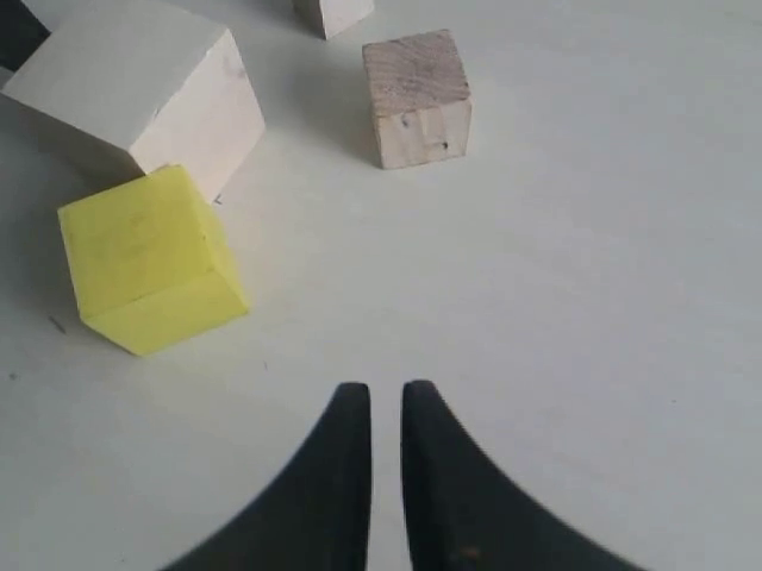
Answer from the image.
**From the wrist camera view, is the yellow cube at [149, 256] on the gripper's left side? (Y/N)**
Y

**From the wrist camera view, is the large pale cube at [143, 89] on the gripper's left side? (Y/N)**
Y

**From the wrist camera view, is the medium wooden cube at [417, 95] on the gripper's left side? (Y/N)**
N

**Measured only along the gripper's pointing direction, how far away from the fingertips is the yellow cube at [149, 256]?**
142mm

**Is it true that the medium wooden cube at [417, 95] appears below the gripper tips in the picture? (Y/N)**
N

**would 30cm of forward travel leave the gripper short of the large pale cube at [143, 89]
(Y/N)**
N

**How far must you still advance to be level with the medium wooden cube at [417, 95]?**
210mm

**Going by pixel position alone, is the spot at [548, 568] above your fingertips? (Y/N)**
N

